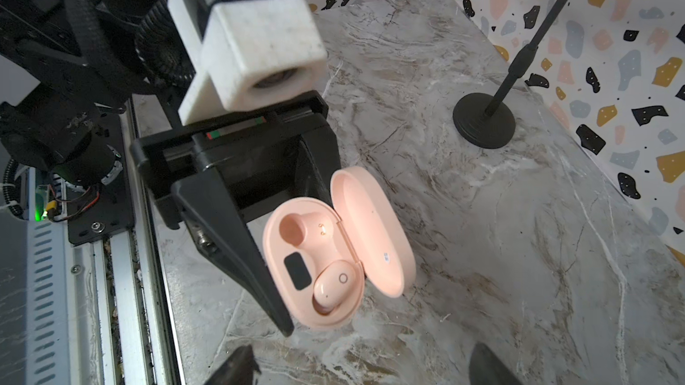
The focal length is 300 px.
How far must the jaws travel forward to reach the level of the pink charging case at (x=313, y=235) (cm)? 6.3 cm.
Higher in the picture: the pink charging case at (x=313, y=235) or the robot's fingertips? The pink charging case at (x=313, y=235).
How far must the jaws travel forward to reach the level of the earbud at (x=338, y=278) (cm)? 4.4 cm.
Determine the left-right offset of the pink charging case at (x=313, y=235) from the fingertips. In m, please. Left by 0.023 m.
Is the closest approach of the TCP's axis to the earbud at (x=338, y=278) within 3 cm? Yes.
